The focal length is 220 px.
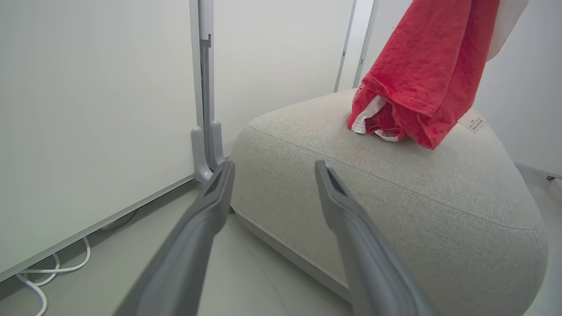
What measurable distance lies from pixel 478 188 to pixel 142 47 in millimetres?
665

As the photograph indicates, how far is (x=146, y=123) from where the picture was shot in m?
0.522

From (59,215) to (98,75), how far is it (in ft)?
0.992

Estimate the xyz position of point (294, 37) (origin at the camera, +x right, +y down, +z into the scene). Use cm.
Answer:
(5.4, -49.0, 90.5)

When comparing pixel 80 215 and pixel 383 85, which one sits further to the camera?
pixel 80 215

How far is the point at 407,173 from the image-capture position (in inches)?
12.39

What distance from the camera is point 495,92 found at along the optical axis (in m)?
0.991

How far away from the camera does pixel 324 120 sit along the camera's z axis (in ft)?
1.478

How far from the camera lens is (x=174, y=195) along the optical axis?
2.358 feet

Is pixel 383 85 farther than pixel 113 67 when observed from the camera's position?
No

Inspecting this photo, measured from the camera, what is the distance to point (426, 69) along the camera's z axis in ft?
1.012

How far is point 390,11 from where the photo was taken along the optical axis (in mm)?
1136

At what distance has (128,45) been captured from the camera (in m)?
0.433

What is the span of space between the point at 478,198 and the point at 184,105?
0.654m

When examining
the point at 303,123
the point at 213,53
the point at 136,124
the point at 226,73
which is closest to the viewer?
the point at 303,123

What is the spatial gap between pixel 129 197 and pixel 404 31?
0.690 metres

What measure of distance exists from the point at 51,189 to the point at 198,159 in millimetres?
361

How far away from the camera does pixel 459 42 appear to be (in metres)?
0.277

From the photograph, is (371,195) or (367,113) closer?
(371,195)

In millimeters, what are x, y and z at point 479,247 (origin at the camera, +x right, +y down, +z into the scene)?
(243, 118, 251)

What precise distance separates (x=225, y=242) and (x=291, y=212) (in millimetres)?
278

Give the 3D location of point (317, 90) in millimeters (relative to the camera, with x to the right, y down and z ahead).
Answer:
(218, -372, 1289)

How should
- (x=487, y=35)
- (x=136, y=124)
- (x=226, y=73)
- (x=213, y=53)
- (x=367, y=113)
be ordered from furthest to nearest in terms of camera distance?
1. (x=226, y=73)
2. (x=213, y=53)
3. (x=136, y=124)
4. (x=367, y=113)
5. (x=487, y=35)
